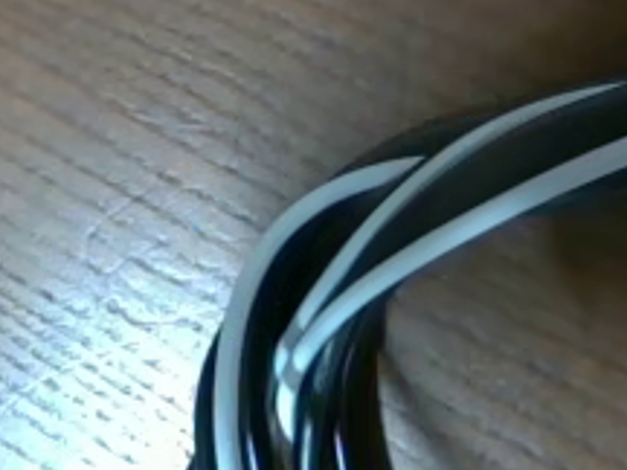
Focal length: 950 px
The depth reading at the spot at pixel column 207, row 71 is 14 cm.
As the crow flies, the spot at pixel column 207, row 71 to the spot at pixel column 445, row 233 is 5 cm.
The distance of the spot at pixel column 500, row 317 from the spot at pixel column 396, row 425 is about 2 cm.
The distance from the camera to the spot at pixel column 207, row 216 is 14 cm.
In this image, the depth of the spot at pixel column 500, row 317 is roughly 14 cm.
